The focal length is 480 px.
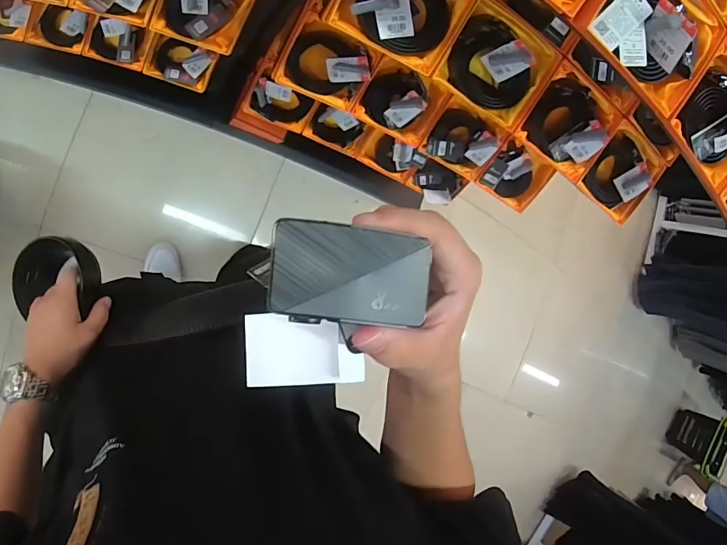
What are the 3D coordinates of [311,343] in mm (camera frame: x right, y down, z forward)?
(-31, 42, 284)

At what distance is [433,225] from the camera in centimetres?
22.1

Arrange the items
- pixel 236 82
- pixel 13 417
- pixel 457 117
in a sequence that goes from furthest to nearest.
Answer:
pixel 236 82
pixel 457 117
pixel 13 417

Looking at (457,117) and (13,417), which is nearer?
(13,417)

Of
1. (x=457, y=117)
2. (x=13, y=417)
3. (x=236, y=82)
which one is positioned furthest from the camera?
(x=236, y=82)

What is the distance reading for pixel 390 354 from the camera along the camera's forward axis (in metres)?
0.21

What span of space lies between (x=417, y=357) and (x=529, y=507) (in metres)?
2.41

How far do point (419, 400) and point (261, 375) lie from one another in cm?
10.9

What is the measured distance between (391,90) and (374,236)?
0.74m

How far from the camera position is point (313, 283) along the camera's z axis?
196 millimetres

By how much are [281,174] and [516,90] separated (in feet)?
3.20

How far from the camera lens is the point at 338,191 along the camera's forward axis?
60.53 inches

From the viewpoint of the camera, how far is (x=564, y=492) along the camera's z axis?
220.3 centimetres

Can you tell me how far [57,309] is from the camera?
416 millimetres

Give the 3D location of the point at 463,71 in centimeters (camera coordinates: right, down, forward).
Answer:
(15.1, -27.6, 61.7)

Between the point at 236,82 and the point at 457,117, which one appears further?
the point at 236,82

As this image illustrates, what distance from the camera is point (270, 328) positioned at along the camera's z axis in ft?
0.94

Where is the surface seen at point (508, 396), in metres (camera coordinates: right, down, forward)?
(0.645, 0.498, 1.960)

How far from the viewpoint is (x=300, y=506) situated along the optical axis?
18.46 inches

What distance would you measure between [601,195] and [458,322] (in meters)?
0.65

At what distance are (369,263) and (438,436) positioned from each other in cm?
19.2

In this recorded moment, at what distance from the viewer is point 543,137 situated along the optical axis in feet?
2.25
